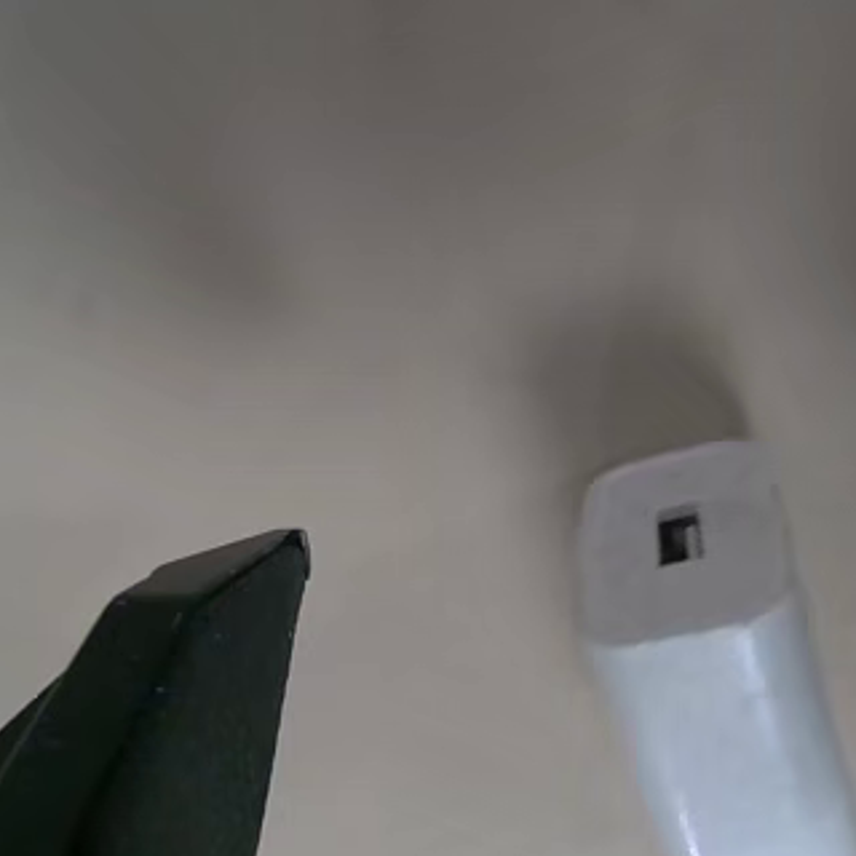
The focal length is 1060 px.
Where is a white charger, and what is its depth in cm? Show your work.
Pixel: (718, 699)
Endpoints: (620, 724), (820, 674)
Size in the image = √((820 − 620)² + (724 − 674)²) = 206 px
True size ≈ 2.0 cm
Depth = focal length × true size / size in the image = 1060 × 2.0 / 206 = 10.3 cm
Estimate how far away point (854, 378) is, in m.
0.12
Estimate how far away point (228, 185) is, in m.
0.11
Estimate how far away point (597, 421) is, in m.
0.12
